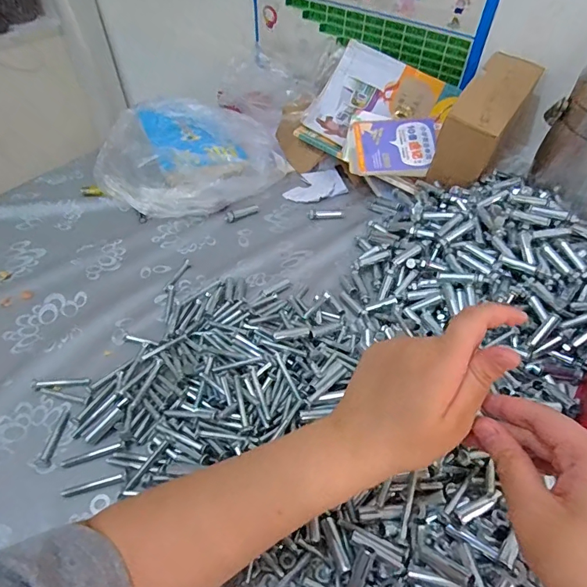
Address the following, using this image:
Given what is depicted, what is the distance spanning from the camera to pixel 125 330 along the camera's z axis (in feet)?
1.633

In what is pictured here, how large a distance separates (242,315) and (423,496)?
10.22 inches

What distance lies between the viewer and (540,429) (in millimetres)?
234

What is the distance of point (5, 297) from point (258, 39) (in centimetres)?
71.2

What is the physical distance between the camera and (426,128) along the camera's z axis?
2.190 ft

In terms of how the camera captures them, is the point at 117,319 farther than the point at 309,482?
Yes

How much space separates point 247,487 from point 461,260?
379 millimetres

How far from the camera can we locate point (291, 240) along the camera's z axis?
617 millimetres

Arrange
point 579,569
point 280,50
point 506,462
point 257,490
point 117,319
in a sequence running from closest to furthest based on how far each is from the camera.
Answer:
1. point 579,569
2. point 506,462
3. point 257,490
4. point 117,319
5. point 280,50

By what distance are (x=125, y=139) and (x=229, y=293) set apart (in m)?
0.352

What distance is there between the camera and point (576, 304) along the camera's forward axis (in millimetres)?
477

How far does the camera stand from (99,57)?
1.309 m

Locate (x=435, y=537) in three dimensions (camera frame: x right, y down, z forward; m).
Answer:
(0.108, 0.185, 0.331)

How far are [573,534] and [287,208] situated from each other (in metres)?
0.546

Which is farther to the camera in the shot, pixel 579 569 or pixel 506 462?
pixel 506 462

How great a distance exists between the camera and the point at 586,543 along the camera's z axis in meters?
0.195

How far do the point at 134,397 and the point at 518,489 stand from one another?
1.114 feet

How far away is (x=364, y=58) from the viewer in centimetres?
73.0

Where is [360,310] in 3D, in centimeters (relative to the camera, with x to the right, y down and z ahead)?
(7.9, 2.0, 52.0)

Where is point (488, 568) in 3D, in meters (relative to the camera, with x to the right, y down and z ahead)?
(0.143, 0.201, 0.319)

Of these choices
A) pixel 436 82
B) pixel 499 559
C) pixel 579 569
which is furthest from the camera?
pixel 436 82

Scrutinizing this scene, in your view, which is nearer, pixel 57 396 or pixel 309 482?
pixel 309 482

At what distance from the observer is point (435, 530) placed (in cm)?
33.4
